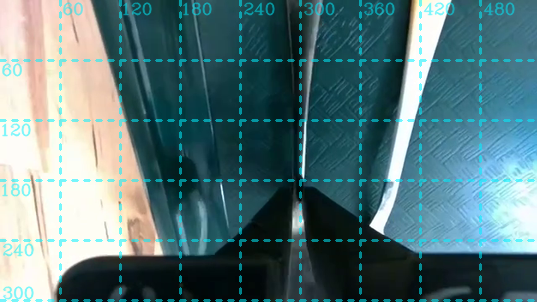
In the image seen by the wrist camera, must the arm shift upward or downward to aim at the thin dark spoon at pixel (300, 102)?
Head up to aim at the thin dark spoon at pixel (300, 102).
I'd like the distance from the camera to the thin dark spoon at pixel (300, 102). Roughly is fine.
That's 4 in.
